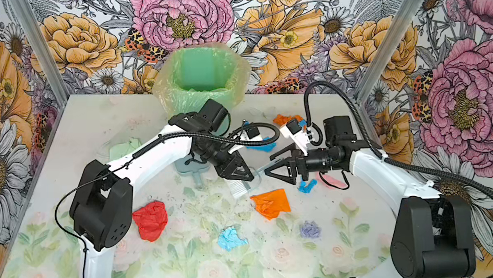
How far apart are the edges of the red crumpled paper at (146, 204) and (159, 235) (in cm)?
9.6
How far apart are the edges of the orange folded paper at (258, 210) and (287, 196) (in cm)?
10.9
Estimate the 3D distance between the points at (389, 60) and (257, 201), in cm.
69.8
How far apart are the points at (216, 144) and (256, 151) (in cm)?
37.0
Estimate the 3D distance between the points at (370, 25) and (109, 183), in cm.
98.4
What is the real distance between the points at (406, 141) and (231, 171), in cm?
65.3
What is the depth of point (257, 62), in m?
1.148
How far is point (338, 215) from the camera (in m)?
0.933
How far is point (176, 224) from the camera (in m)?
0.906
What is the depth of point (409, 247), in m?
0.473
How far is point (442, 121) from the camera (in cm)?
87.3
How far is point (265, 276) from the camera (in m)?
0.819
